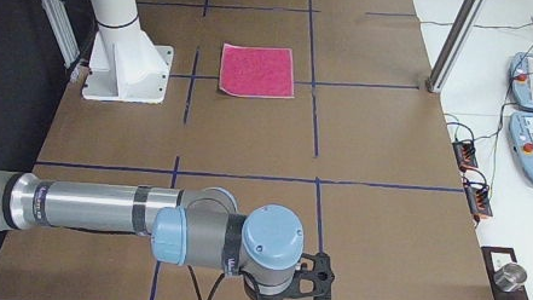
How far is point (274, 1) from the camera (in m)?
1.729
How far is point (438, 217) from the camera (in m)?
1.172
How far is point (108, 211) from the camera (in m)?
0.702
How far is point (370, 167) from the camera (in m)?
1.267
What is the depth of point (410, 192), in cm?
121.9
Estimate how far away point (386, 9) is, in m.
1.702
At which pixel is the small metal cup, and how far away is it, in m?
(508, 277), 1.080 m
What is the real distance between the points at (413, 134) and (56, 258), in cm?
106.0
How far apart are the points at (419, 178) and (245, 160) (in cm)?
48.8
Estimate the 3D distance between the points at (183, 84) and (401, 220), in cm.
79.5
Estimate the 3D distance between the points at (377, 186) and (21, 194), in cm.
89.8
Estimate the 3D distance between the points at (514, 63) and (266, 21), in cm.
92.8
